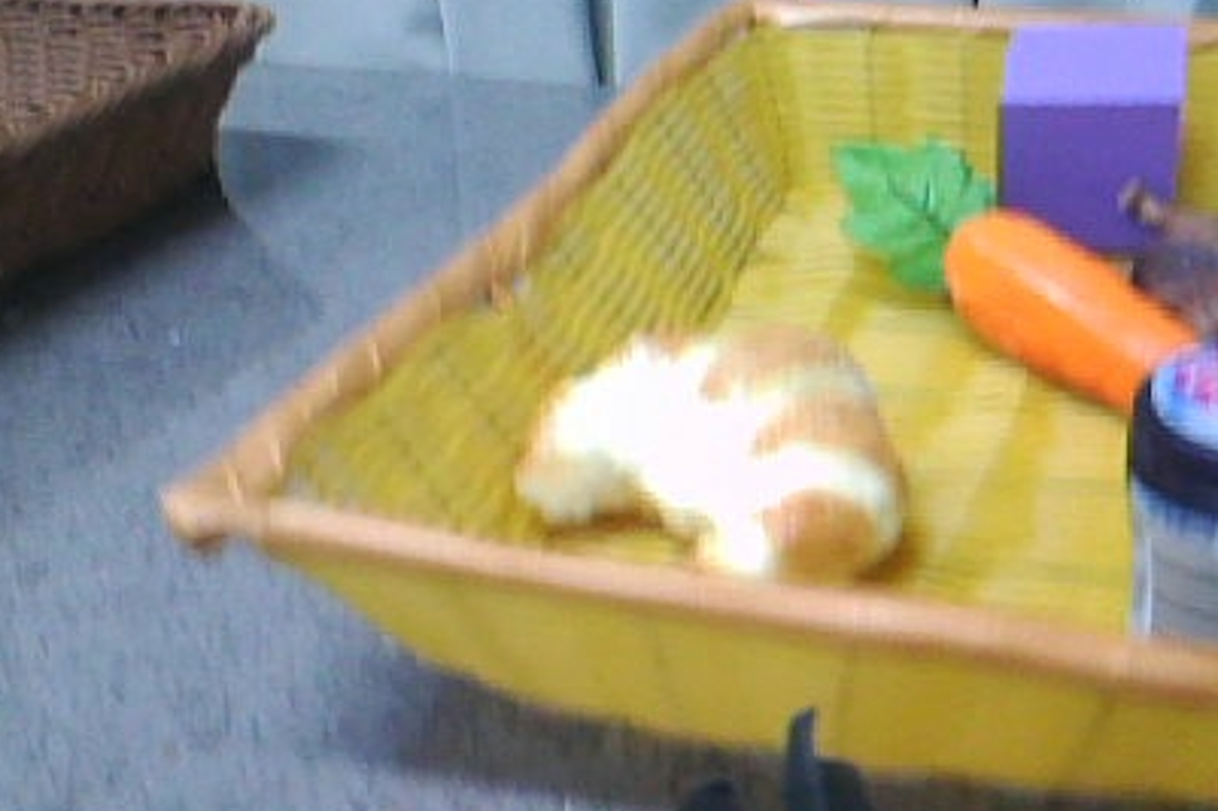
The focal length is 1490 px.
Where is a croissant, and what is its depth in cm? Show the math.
Position in the image: (745, 438)
Opposite edges: (534, 425), (899, 465)
Size in the image = √((899 − 534)² + (465 − 425)²) = 367 px
Real size ≈ 9.3 cm
Distance from the camera = focal length × real size ÷ size in the image = 1490 × 9.3 ÷ 367 = 37.8 cm
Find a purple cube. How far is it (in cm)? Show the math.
Position in the image: (1091, 101)
Opposite edges: (1000, 136), (1180, 136)
Size in the image = 1180 − 1000 = 180 px
Real size ≈ 5.7 cm
Distance from the camera = focal length × real size ÷ size in the image = 1490 × 5.7 ÷ 180 = 47.2 cm
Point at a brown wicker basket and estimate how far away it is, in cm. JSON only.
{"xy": [104, 116], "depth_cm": 54.3}
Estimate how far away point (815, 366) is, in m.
0.363
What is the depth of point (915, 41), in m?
0.566
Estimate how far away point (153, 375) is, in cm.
48.9
